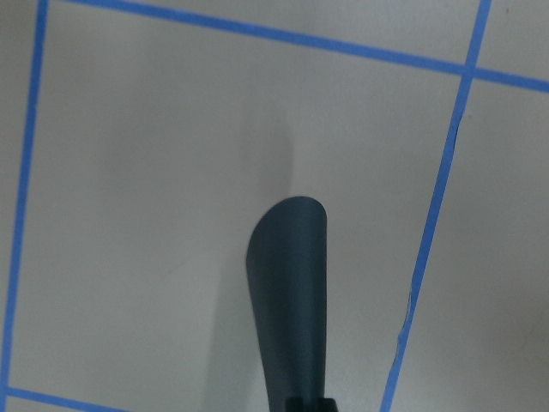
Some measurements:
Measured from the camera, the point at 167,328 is 402 millimeters away.
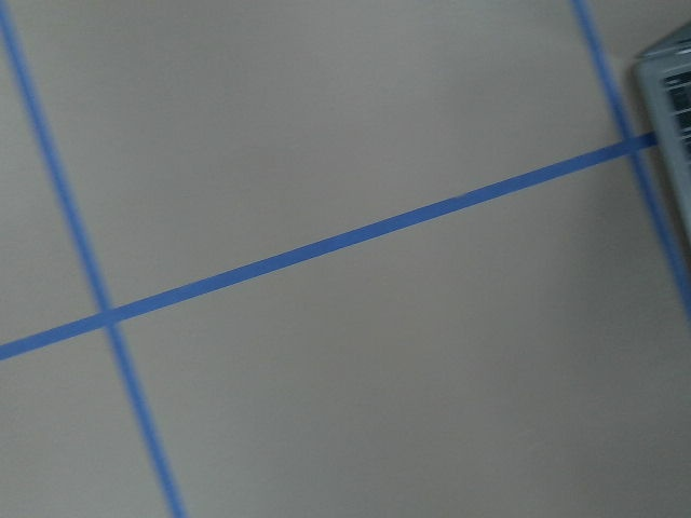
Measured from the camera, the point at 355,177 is 360 millimeters away.
